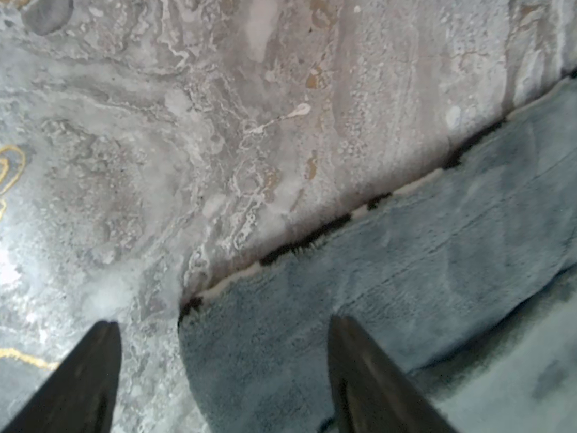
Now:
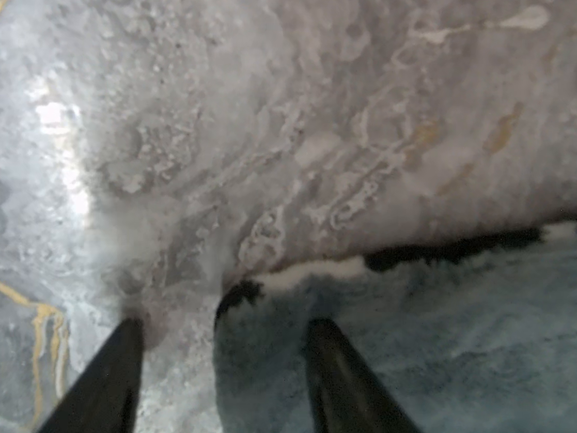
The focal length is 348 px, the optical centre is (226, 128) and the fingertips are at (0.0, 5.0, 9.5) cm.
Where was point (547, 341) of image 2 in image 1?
[387, 281]
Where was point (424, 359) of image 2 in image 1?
[319, 318]
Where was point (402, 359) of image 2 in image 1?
[306, 323]
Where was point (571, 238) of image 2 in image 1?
[364, 214]
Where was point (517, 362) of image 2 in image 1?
[374, 300]
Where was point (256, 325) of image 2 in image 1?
[201, 321]
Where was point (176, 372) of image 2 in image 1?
[161, 388]
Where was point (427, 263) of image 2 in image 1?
[293, 252]
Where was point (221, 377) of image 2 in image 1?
[188, 367]
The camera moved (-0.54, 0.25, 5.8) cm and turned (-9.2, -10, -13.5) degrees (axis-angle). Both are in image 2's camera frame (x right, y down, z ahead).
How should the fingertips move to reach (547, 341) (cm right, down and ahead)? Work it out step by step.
In image 1: (387, 281)
Lens distortion: small
Corrected for the turn = (387, 281) rotated by (9.2, 10, 13.5) degrees = (417, 269)
Shift in x = 417 − 547 = -130 px
Pixels from centre = 417 − 226 = 191 px
Depth = (focal length × move right − pixels from centre × move ahead) / shift = (348 × (-0.54) − 191 × 5.8) / (-130) = (-187.92 − 1107.8) / (-130) = -1295.72 / (-130) = 10.0 cm
Right of the camera ≈ 9.3 cm
Down from the camera ≈ 5.7 cm
From the fingertips = (right, down, depth) − fingertips = (9.3, 5.7, 10.0) − (0.0, 5.0, 9.5) = (9.3, 0.7, 0.5) cm
Between the fingers? no
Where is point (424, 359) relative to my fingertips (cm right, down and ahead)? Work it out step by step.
In image 1: (319, 318)
Lens distortion: small
Corrected for the turn = (319, 318) rotated by (9.2, 10, 13.5) degrees = (337, 281)
Shift in x = 337 − 424 = -87 px
Pixels from centre = 337 − 226 = 111 px
Depth = (focal length × move right − pixels from centre × move ahead) / shift = (348 × (-0.54) − 111 × 5.8) / (-87) = (-187.92 − 643.8) / (-87) = -831.72 / (-87) = 9.6 cm
Right of the camera ≈ 5.5 cm
Down from the camera ≈ 6.0 cm
From the fingertips = (right, down, depth) − fingertips = (5.5, 6.0, 9.6) − (0.0, 5.0, 9.5) = (5.5, 1.0, 0.1) cm
Between the fingers? no
